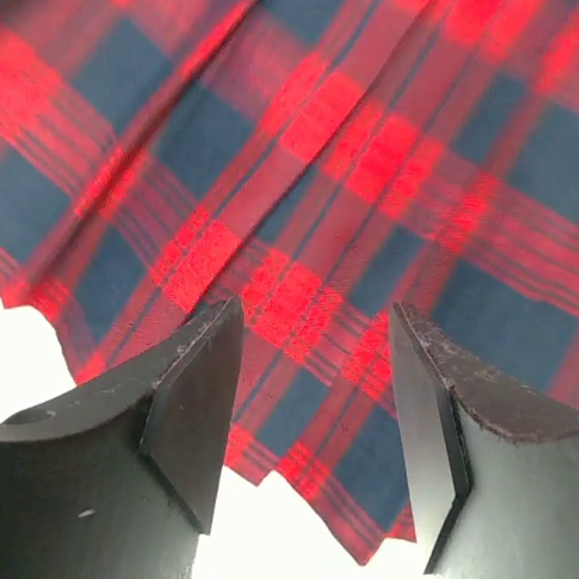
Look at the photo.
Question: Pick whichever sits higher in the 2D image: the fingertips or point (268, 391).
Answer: the fingertips

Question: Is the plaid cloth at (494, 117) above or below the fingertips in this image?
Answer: above

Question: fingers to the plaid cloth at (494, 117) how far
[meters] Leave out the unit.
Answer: 0.138

